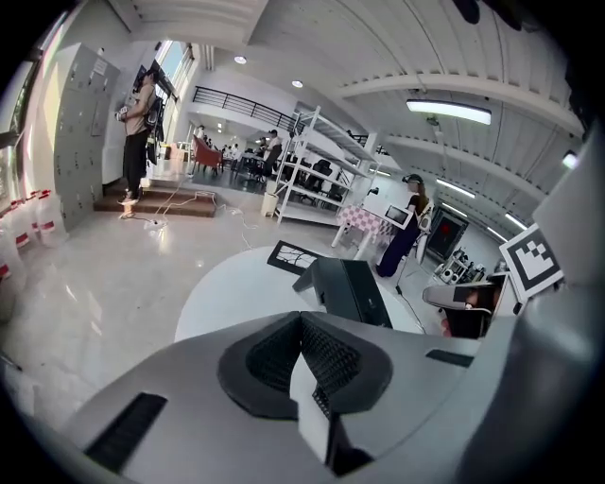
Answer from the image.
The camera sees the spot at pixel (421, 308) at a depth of 158.3 cm.
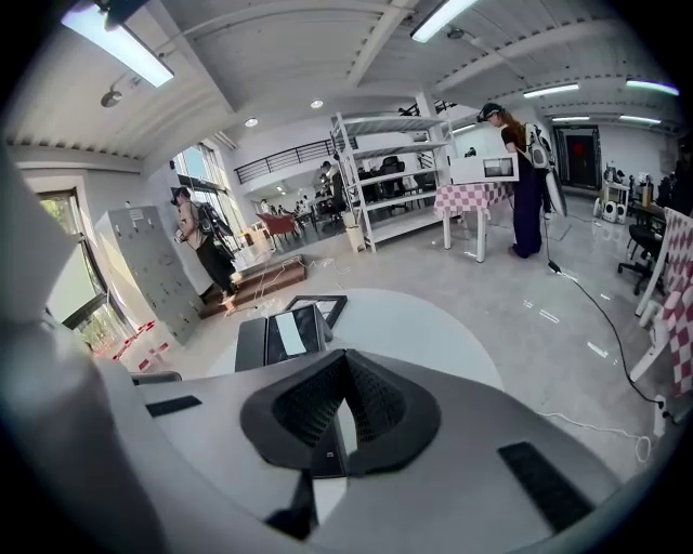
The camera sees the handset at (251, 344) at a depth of 18.3 cm.
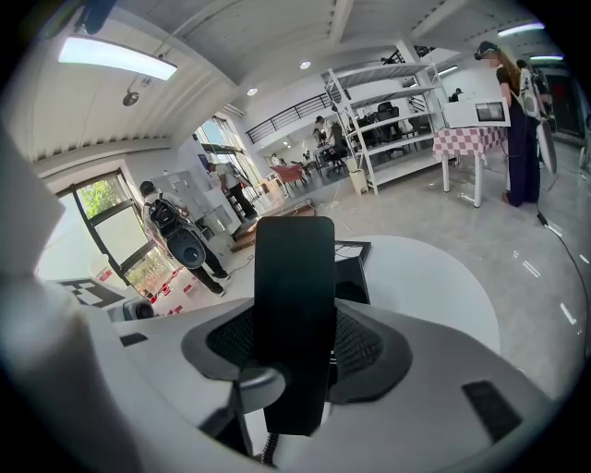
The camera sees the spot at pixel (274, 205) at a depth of 304.5 cm.
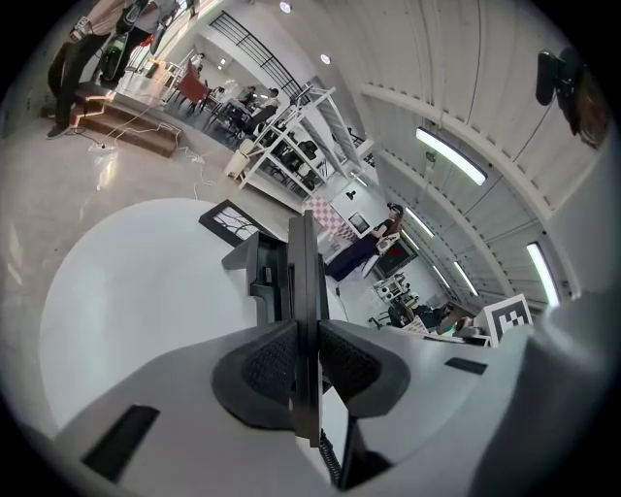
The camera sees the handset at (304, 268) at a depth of 10.2 cm.
